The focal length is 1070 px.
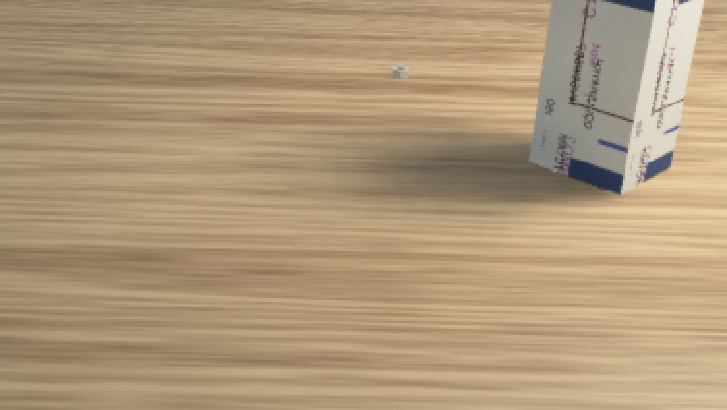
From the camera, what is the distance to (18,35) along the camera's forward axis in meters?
0.882

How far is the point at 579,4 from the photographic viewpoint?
64.7cm

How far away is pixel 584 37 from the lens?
651 mm

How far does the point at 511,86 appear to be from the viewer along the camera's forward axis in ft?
2.771

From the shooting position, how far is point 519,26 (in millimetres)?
1006

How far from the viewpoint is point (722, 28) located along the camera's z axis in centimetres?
104.3
